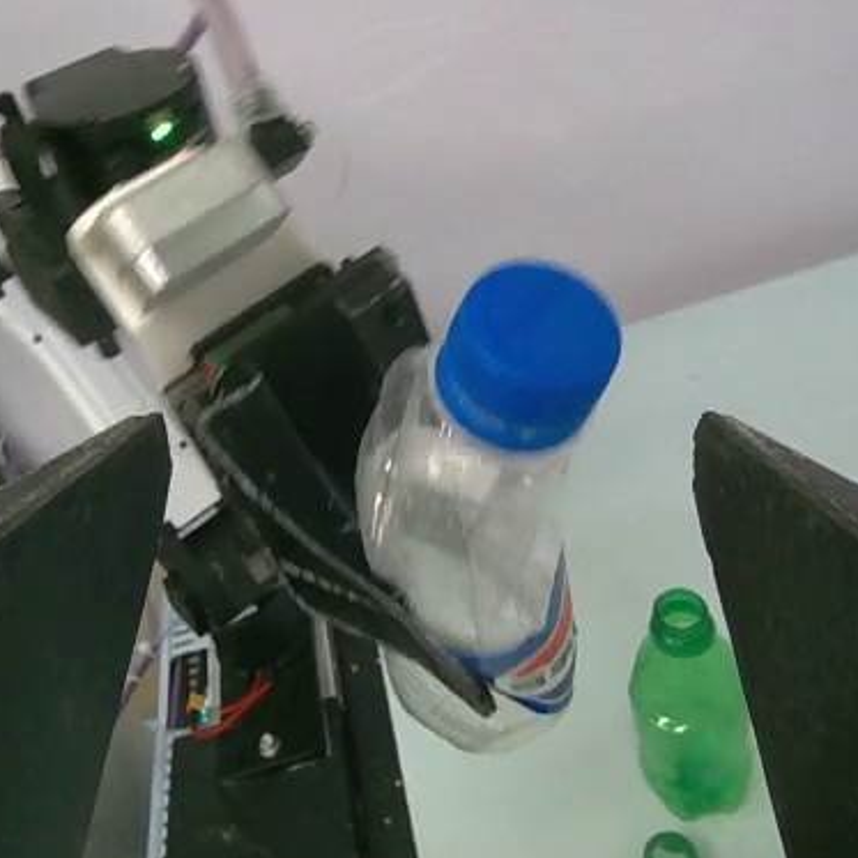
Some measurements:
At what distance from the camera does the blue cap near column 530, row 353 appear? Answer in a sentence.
As far as I can tell, the blue cap near column 530, row 353 is 0.154 metres from the camera.
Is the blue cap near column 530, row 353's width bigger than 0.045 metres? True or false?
false
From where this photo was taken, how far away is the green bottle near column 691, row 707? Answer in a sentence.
From the lens, the green bottle near column 691, row 707 is about 0.441 metres away.
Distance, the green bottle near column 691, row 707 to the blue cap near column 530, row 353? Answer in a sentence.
The real-world distance between the green bottle near column 691, row 707 and the blue cap near column 530, row 353 is approximately 0.356 metres.
